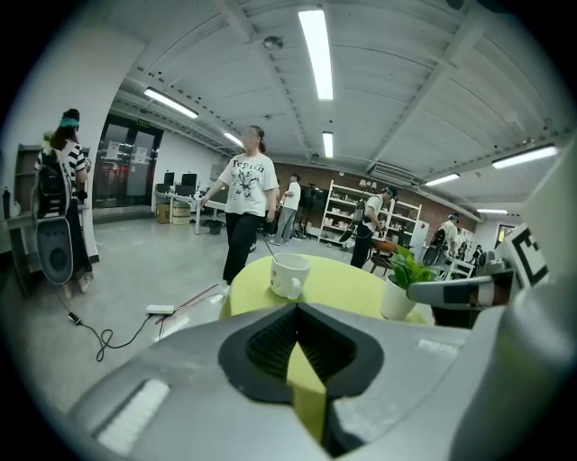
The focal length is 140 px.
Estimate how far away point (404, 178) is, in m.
3.158
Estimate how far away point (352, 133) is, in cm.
251.9
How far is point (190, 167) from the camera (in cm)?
379.7
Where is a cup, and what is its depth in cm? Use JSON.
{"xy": [288, 275], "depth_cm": 30.7}
